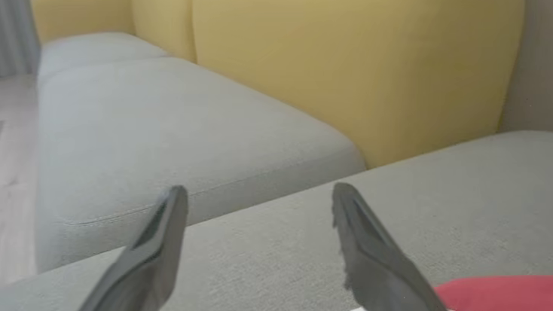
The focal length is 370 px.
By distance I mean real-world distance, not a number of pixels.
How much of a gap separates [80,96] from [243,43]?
0.485 meters

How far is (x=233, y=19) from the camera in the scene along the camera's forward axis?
1156 millimetres

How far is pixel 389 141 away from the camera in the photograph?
2.331 ft

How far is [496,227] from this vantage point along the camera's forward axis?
14.37 inches

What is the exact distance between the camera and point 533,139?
62.7 centimetres

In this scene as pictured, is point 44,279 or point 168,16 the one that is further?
point 168,16

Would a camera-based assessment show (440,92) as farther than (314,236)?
Yes

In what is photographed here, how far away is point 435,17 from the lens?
0.610m

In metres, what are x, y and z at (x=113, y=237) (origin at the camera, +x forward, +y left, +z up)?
(0.479, 0.218, -0.110)

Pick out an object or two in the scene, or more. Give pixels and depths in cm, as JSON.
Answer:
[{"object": "padded sofa backrest", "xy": [362, 36], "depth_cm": 70.0}]

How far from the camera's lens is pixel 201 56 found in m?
1.464

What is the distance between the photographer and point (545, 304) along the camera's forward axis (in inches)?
9.08

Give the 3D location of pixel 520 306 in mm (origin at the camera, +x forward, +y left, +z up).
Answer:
(227, -149, -92)

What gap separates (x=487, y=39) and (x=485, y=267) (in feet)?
1.683

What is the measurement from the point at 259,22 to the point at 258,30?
0.022m

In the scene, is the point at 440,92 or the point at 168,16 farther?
the point at 168,16

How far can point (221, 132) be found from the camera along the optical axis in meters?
0.670

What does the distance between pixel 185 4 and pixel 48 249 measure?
50.27 inches
